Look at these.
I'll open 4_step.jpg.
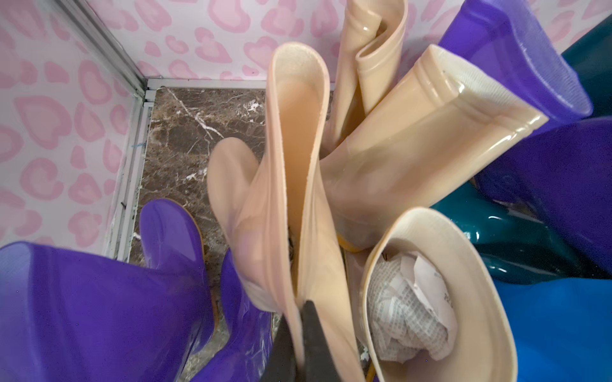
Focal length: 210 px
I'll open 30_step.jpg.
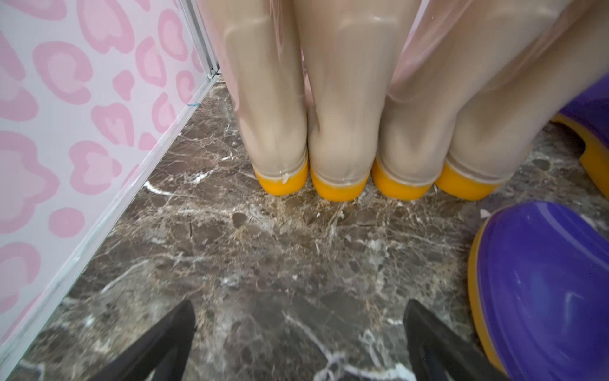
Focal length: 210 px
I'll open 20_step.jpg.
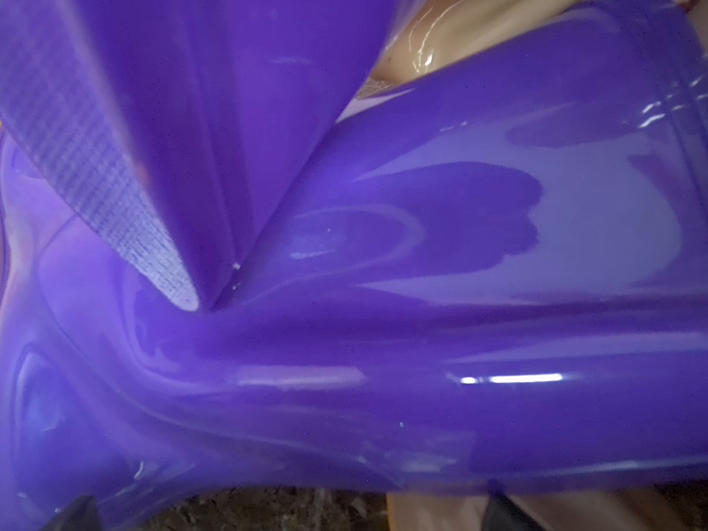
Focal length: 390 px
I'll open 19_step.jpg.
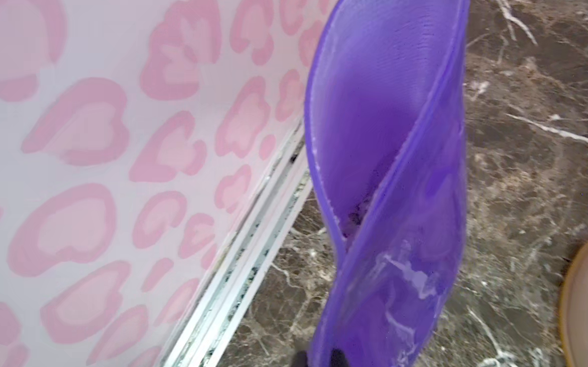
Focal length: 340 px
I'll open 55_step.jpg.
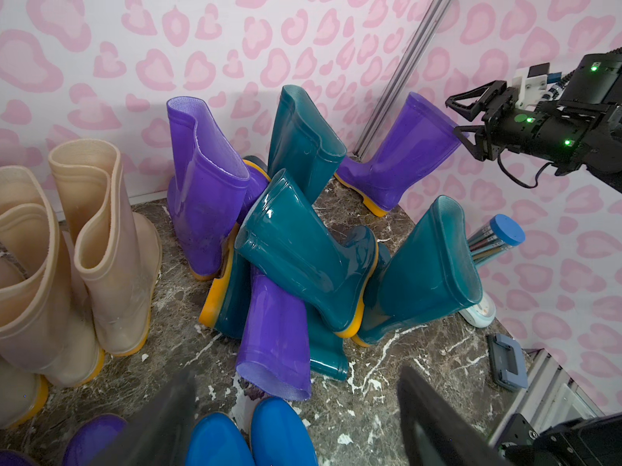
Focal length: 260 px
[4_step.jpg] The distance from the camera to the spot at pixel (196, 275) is 329 mm.
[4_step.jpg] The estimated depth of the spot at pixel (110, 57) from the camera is 410 mm.
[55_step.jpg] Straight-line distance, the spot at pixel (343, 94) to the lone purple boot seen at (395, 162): 233 mm.
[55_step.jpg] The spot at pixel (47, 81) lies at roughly 342 mm from the camera.
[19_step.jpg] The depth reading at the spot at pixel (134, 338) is 368 mm.
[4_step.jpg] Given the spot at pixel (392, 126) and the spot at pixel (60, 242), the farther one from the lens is the spot at pixel (60, 242).
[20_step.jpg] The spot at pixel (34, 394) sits 103 mm from the camera.
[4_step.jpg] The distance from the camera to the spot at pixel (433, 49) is 194 mm.
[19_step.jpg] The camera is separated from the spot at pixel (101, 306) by 308 mm.
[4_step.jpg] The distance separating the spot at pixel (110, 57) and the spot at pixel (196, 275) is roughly 423 mm.
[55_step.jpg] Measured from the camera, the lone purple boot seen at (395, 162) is 634 mm away.
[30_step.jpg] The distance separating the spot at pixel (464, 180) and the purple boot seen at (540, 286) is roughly 92 mm.
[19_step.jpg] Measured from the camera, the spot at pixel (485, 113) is 358 mm away.
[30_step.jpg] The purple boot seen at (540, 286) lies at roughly 126 mm from the camera.
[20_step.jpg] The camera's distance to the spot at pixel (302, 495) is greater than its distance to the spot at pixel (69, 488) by 53 mm.
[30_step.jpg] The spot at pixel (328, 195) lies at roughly 214 mm from the camera.
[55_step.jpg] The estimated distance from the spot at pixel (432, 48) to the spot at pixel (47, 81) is 807 mm.
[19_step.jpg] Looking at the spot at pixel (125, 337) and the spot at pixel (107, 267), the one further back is the spot at pixel (125, 337).
